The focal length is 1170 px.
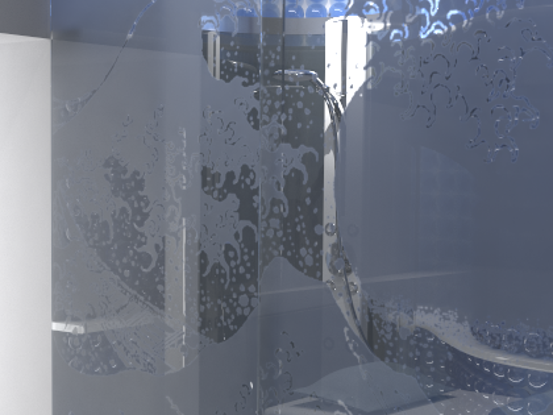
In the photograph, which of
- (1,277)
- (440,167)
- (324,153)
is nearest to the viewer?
(440,167)

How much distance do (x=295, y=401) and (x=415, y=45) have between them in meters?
1.20

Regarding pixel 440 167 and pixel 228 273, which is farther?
pixel 228 273

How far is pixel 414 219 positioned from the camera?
11.6 ft

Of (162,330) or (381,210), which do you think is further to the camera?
(162,330)

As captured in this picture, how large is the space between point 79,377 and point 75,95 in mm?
1074

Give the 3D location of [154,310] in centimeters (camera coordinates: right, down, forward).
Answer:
(-44, 37, 419)

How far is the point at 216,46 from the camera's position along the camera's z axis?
13.1 ft

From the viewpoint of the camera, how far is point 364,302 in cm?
365

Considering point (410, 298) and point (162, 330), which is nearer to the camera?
point (410, 298)

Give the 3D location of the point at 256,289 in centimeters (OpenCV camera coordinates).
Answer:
(-7, 27, 392)

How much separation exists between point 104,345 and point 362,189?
129 centimetres

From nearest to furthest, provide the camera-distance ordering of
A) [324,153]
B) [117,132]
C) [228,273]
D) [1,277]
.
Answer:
[324,153] → [228,273] → [117,132] → [1,277]

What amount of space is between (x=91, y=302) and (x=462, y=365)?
5.10 feet

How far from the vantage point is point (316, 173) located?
3.74 m

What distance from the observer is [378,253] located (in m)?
3.61

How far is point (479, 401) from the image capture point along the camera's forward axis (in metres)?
3.42

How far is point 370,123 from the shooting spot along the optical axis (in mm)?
3616

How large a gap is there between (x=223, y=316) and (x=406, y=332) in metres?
0.73

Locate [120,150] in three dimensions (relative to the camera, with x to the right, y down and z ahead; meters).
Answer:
(-0.57, -0.21, 4.27)

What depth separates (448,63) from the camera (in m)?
3.46

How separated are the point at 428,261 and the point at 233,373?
86 cm

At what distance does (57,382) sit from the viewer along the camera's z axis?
4498 millimetres
